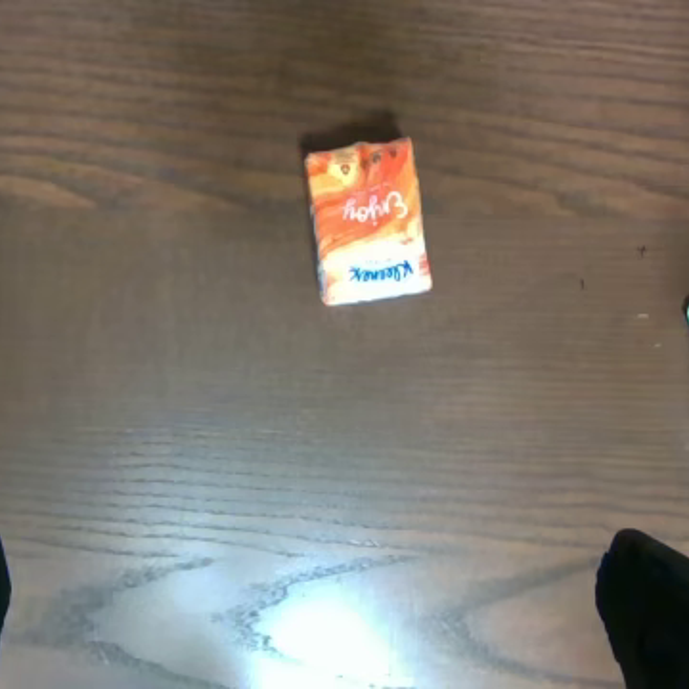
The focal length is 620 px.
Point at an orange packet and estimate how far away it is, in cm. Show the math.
Location: (362, 175)
Opposite edges: (357, 144), (377, 297)
Size in pixels = √((377 - 357)² + (297 - 144)²) = 154 px
True size ≈ 7.5 cm
Depth = focal length × true size / size in pixels = 620 × 7.5 / 154 = 30.2 cm
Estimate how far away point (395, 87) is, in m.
0.324
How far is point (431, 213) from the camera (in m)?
0.326
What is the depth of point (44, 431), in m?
0.320
